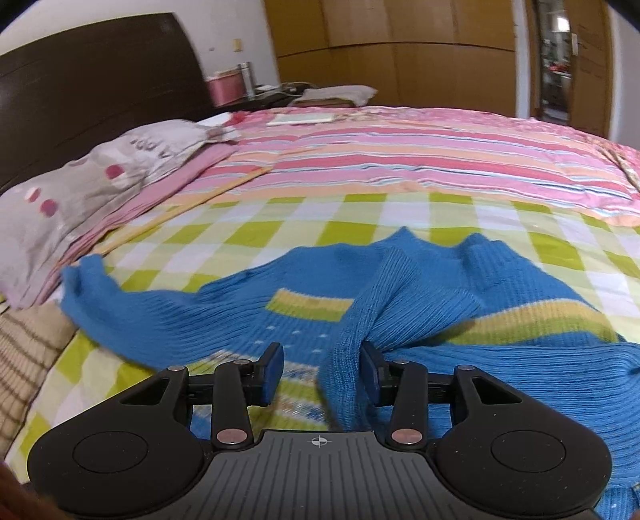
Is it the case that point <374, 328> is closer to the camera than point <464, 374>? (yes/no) no
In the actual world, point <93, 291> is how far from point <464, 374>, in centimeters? about 34.1 cm
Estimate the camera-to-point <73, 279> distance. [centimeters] about 28.7 cm
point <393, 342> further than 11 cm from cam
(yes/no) yes
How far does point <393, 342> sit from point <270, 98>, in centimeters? about 133.0 cm
